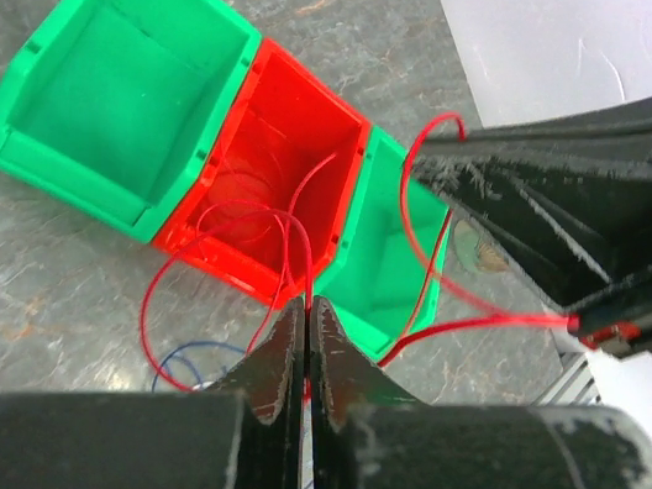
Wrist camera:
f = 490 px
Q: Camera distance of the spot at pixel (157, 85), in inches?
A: 15.6
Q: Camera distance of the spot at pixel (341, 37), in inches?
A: 21.8
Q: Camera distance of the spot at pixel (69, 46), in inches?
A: 13.5
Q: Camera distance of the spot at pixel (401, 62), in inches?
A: 24.3
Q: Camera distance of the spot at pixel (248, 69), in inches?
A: 14.3
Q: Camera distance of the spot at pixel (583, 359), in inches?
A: 29.5
